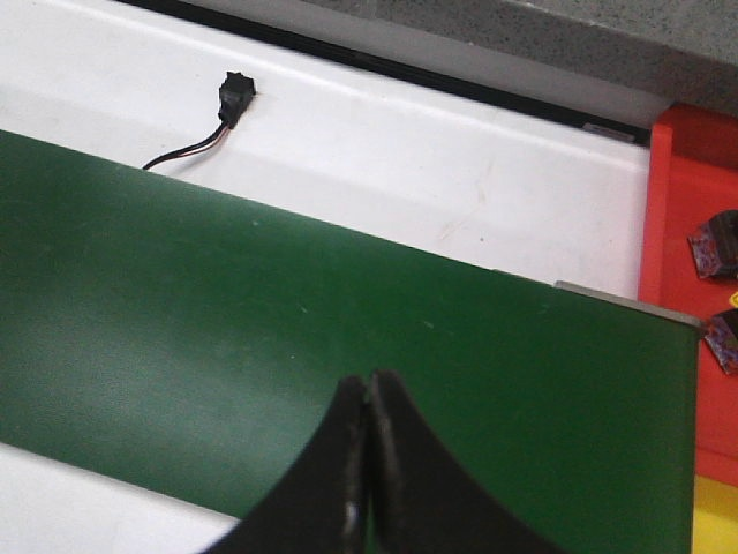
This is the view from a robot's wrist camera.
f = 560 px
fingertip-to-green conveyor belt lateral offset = 3.6 in to the left
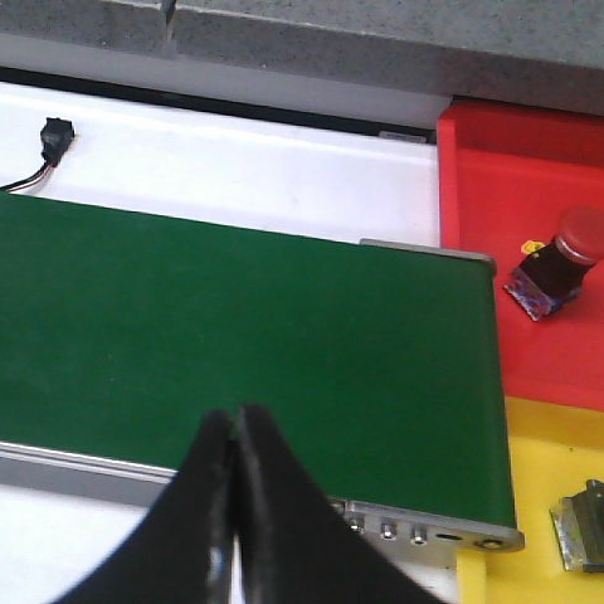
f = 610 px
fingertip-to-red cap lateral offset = 8.1 in to the right
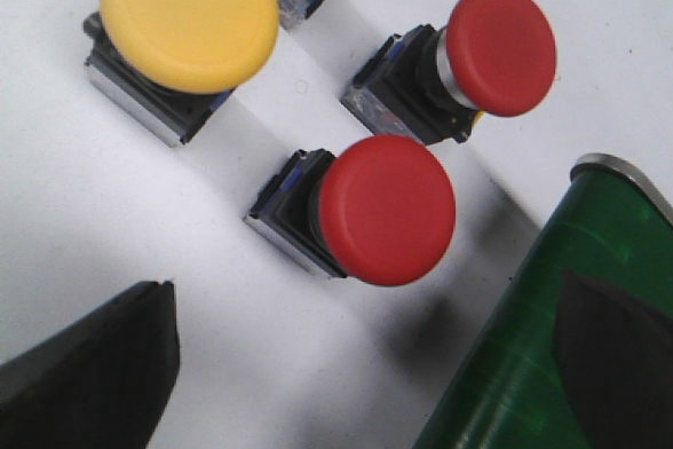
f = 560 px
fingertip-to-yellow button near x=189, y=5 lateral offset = 1.5 in to the left
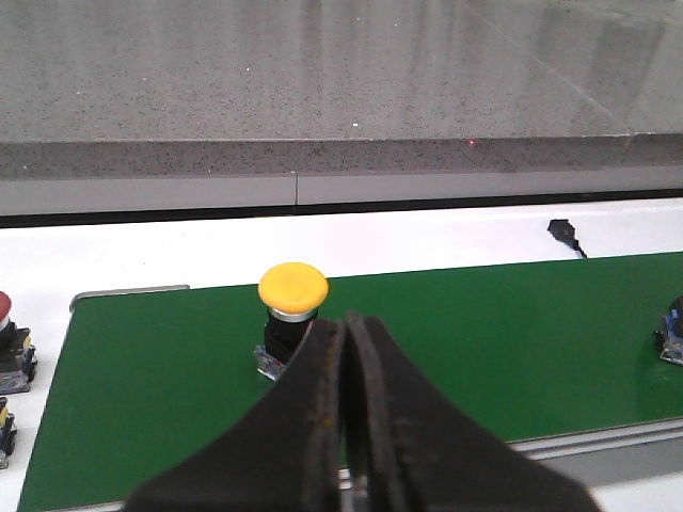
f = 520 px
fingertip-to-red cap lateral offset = 8.8 in to the left
